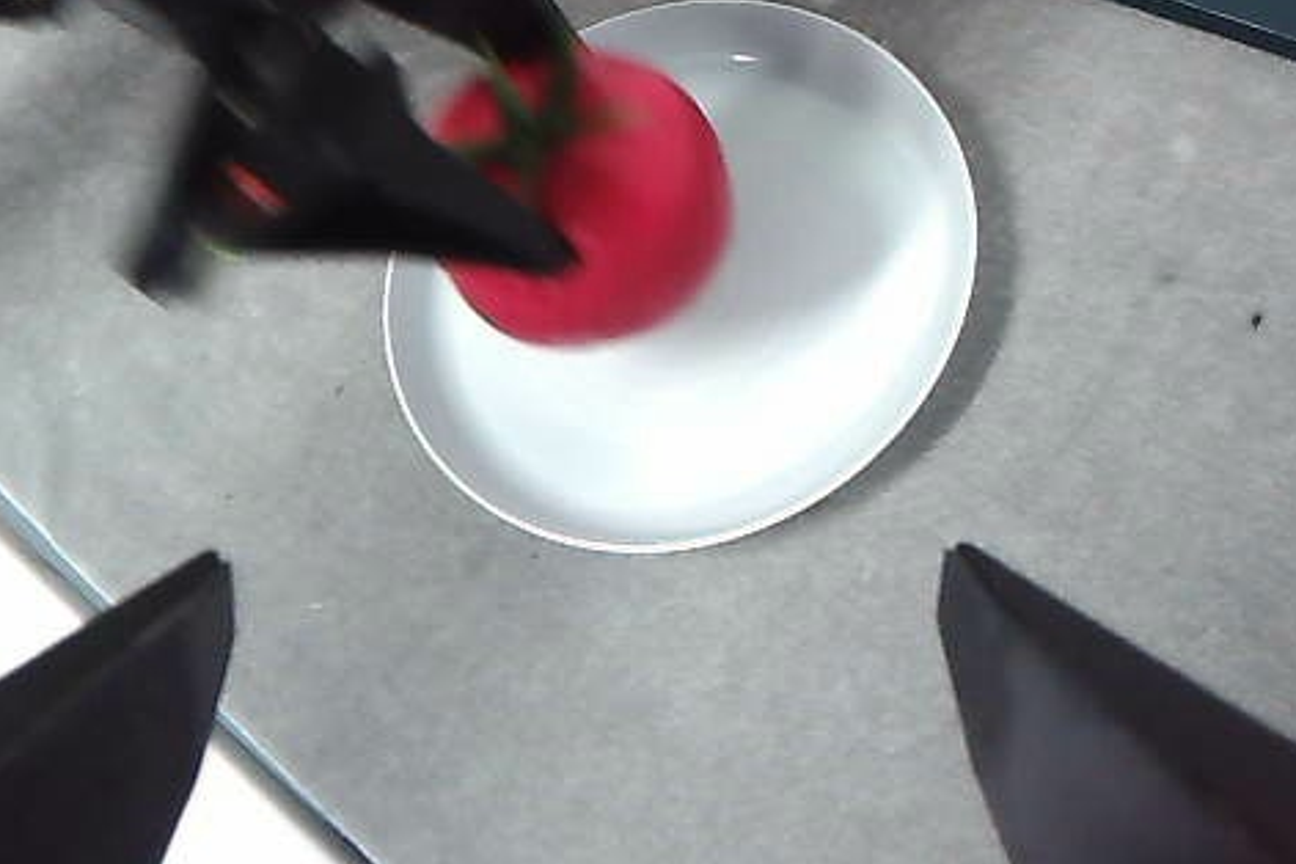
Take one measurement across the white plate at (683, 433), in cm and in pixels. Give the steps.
True size ≈ 18.2 cm
Opposite edges: (504, 517), (890, 55)
Apparent size = √((890 − 504)² + (517 − 55)²) = 602 px
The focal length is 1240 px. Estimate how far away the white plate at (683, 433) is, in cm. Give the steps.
Distance from the camera = focal length × true size ÷ apparent size = 1240 × 18.2 ÷ 602 = 37.5 cm
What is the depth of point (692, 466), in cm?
36.1
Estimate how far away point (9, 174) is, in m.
0.523
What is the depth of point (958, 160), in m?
0.356
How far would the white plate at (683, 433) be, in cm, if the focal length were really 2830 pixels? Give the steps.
Distance from the camera = focal length × true size ÷ apparent size = 2830 × 18.2 ÷ 602 = 85.6 cm
